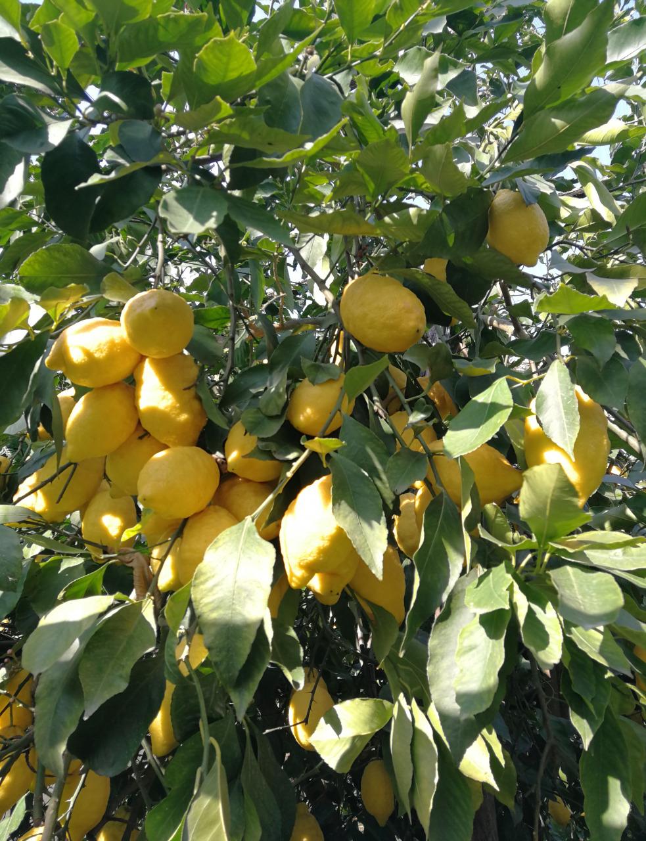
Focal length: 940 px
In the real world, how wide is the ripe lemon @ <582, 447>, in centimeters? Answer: about 6.7cm
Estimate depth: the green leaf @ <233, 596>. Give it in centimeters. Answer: about 61.1cm
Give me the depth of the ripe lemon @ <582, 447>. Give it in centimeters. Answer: about 69.9cm
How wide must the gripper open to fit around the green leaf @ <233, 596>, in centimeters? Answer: about 5.0cm
